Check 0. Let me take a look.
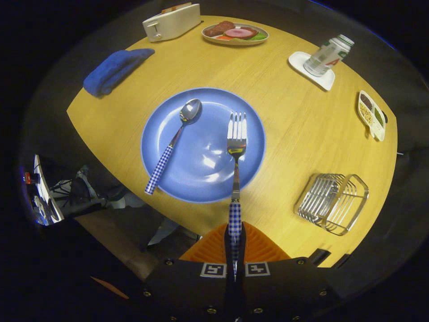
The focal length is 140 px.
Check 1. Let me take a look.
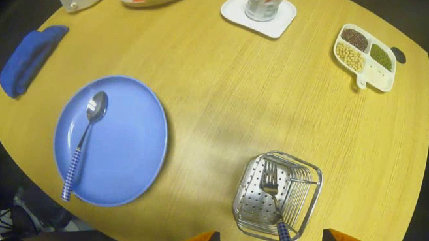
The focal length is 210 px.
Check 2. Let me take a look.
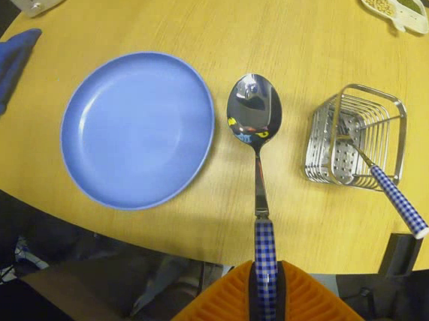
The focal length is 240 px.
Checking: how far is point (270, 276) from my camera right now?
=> Approx. 11.5cm.
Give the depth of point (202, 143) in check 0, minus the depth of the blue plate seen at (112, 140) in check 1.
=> -6.5cm.
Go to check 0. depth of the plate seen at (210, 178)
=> Approx. 23.2cm.
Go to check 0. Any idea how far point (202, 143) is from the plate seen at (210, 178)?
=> Approx. 6.7cm.
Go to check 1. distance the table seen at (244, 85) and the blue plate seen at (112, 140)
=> Approx. 23.1cm.
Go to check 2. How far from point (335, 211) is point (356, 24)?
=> Approx. 34.0cm.
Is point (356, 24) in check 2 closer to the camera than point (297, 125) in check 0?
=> Nope.
